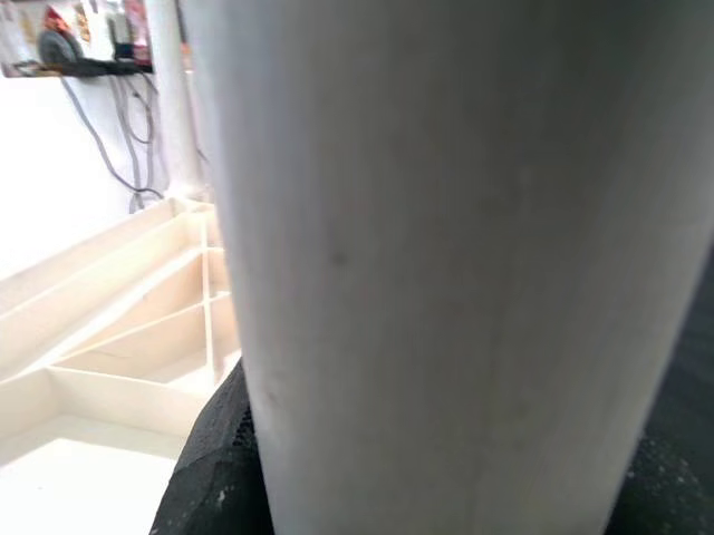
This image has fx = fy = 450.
The camera sees the spot at (503, 181) at a depth of 43 mm.
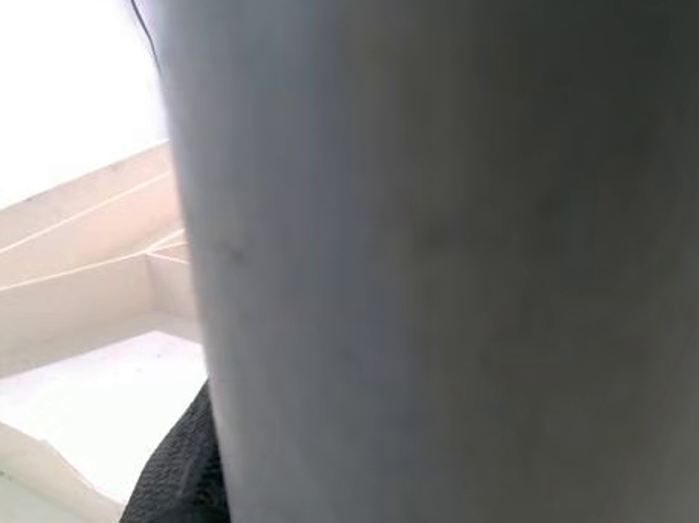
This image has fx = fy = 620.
The camera sees the spot at (652, 272) at a depth of 46 mm.
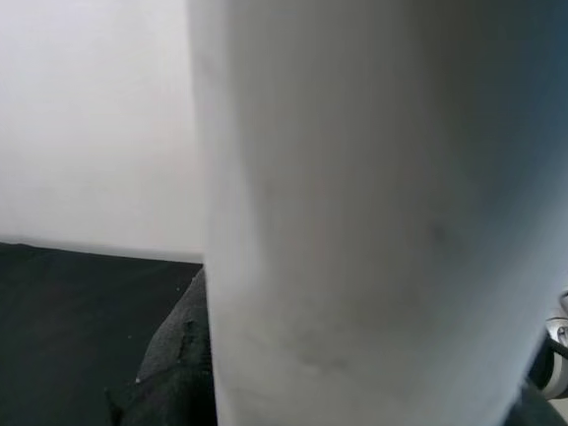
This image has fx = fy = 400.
The camera sees the spot at (497, 322) at a depth of 59 mm.
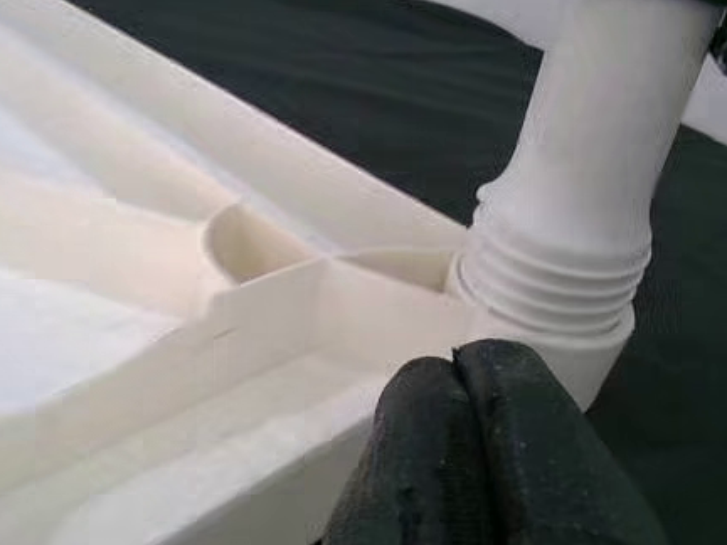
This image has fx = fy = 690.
The camera sees the spot at (665, 95) at a depth of 171 mm.
